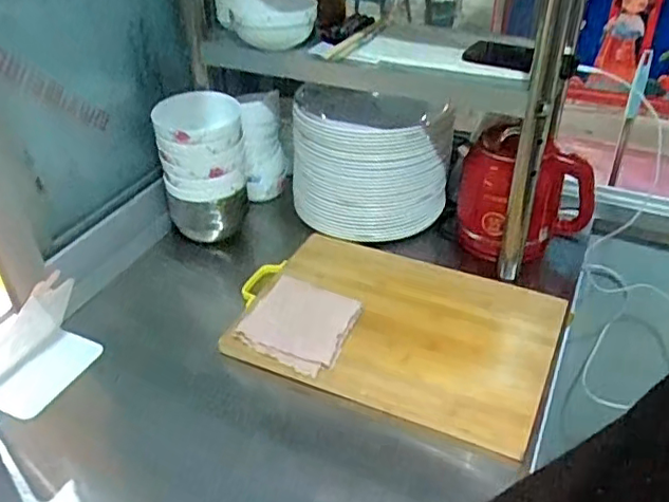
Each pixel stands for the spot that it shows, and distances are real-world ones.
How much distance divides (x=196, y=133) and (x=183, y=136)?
0.085 feet

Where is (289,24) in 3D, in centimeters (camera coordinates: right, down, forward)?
(-8.4, -42.0, 117.5)

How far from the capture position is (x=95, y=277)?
4.136ft

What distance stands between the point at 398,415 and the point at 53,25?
0.797 meters

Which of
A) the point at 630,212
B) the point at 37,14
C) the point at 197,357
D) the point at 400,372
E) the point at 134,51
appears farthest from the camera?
the point at 197,357

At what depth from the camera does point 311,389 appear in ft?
2.870

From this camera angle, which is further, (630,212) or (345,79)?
(630,212)

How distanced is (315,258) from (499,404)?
1.356 feet

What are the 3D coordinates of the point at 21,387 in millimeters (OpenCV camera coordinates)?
(-444, 193, 908)

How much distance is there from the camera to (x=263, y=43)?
1.198 metres

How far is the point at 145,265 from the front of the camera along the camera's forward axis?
129.6 centimetres

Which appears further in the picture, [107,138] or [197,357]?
[197,357]

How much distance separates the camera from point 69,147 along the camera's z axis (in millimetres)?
1097

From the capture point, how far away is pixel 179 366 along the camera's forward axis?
4.845 ft

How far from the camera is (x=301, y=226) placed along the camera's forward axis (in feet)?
4.046

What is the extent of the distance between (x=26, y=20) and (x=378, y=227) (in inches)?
26.16

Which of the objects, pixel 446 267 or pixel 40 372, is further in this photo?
pixel 446 267

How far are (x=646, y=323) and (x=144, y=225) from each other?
0.998m

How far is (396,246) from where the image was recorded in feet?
3.739

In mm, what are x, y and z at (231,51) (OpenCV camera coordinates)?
(-199, -389, 1233)

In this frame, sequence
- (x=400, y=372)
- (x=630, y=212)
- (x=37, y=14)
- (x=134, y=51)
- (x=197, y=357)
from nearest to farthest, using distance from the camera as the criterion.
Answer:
(x=400, y=372), (x=37, y=14), (x=134, y=51), (x=630, y=212), (x=197, y=357)

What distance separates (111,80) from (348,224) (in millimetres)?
480

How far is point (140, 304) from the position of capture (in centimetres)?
136.7
